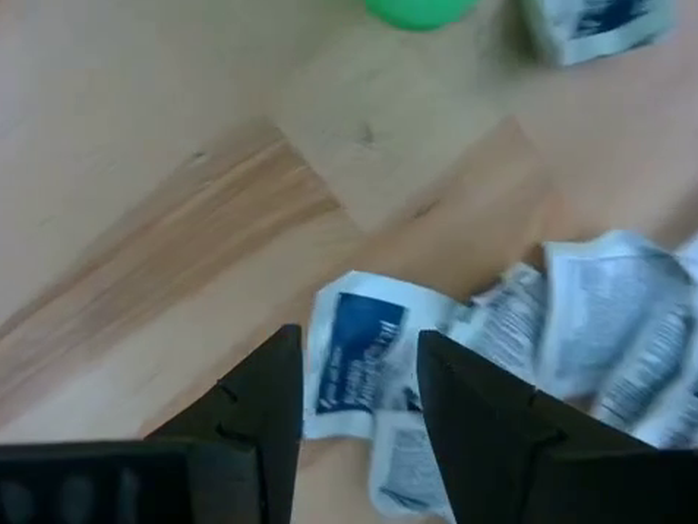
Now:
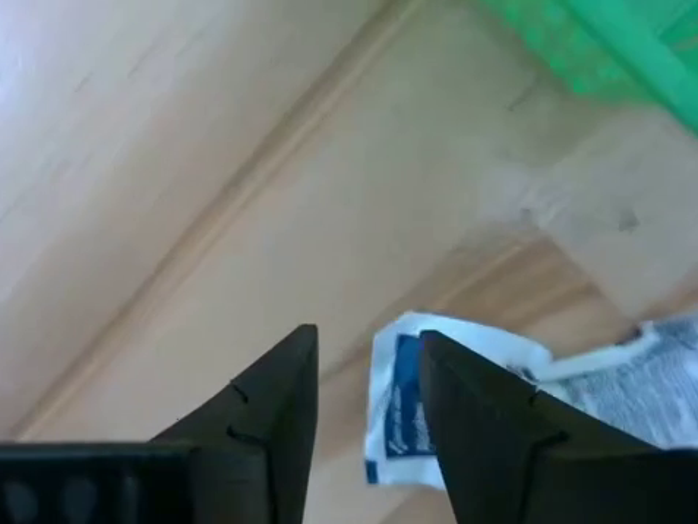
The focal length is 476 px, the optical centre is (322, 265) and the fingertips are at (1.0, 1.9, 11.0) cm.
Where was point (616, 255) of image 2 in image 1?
[356, 169]
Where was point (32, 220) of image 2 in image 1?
out of view
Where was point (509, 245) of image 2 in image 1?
[253, 151]
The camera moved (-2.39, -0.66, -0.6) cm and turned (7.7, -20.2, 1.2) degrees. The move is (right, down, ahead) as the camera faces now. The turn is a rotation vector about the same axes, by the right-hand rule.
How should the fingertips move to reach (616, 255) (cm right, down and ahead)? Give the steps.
In image 1: (356, 169)
Lens distortion: small
Corrected for the turn = (356, 169) rotated by (-7.7, 20.2, -1.2) degrees = (533, 227)
Parallax in x = 533 - 616 = -83 px
Pixels from centre = 533 - 322 = 211 px
Depth = (focal length * move right - pixels from centre * move ahead) / parallax = (476 * (-2.39) - 211 * (-0.6)) / (-83) = (-1137.64 - (-126.6)) / (-83) = -1011.04 / (-83) = 12.2 cm
Right of the camera = (x - centre x) * depth / focal length = (616 - 322) * 12.2 / 476 = 7.5 cm
Down from the camera = (y - centre y) * depth / focal length = (255 - 265) * 12.2 / 476 = -0.3 cm
Offset = (right, down, depth) - fingertips = (7.5, -0.3, 12.2) - (1.0, 1.9, 11.0) = (6.5, -2.2, 1.2) cm
Is that point where the fingertips would close? no
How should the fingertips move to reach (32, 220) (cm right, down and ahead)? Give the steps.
In image 1: out of view, so can't triangulate
Depth ≈ 14.9 cm
Right of the camera = (x - centre x) * depth / focal length = (32 - 322) * 14.9 / 476 = -9.1 cm
Down from the camera = (y - centre y) * depth / focal length = (220 - 265) * 14.9 / 476 = -1.4 cm
Offset = (right, down, depth) - fingertips = (-9.1, -1.4, 14.9) - (1.0, 1.9, 11.0) = (-10.1, -3.3, 3.9) cm
Is that point where the fingertips would close? no
